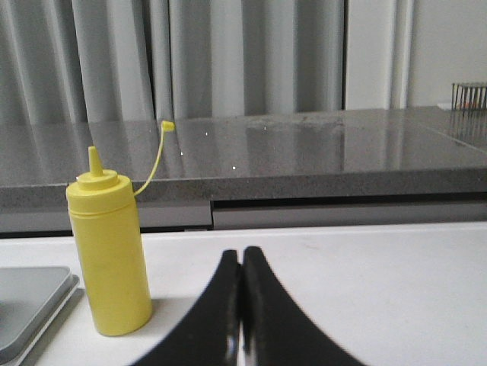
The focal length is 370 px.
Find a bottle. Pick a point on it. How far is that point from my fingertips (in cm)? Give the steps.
Where the fingertips would meet: at (250, 277), depth ≈ 11.7 cm
Bottle: at (103, 215), depth ≈ 35.4 cm
Forward = object depth − fingertip depth = 35.4 − 11.7 = 23.7 cm
Right of the fingertips ≈ -13.2 cm
Down from the fingertips ≈ 0.7 cm
Straight-line distance = √(forward² + right² + down²) = √(23.7² + (-13.2)² + 0.7²) = 27.1 cm
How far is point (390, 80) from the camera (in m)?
1.12
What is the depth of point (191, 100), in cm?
119.7
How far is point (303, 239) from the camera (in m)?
0.58
